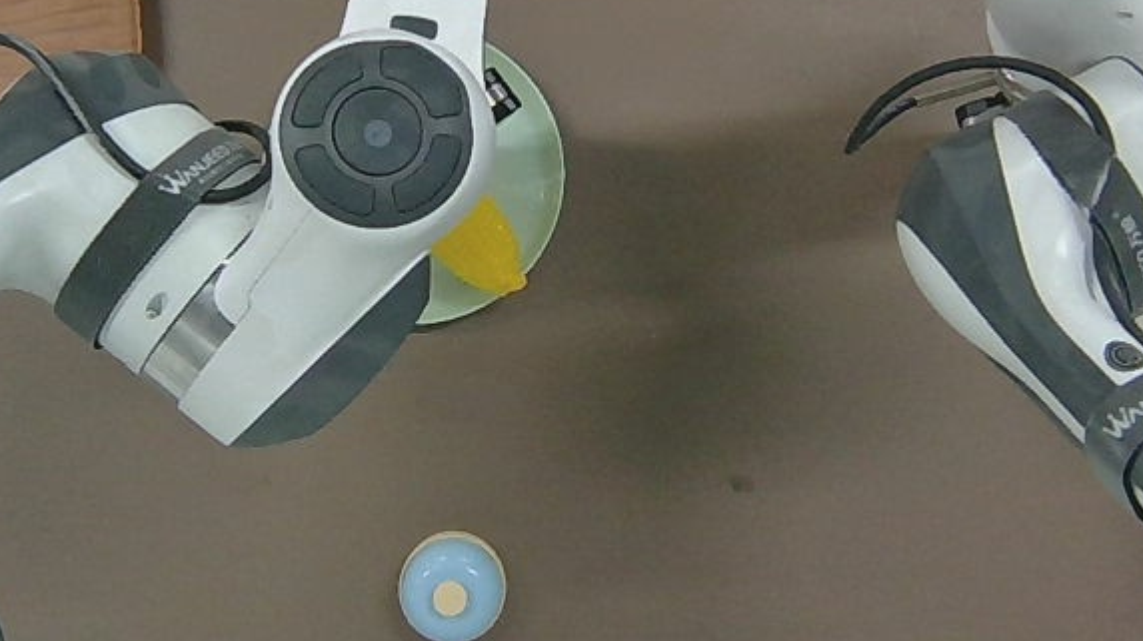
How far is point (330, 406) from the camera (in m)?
0.53
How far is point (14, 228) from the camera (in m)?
0.50
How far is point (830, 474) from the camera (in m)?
0.84
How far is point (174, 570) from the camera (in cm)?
83.4
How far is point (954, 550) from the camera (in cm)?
83.8
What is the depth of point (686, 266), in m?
0.85
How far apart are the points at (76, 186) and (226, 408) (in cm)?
10.0
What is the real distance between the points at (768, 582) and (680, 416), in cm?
11.4
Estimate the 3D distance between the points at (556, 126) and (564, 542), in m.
0.26
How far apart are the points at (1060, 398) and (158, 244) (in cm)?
33.7
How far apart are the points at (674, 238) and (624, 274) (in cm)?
3.8
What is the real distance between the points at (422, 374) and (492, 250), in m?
0.10
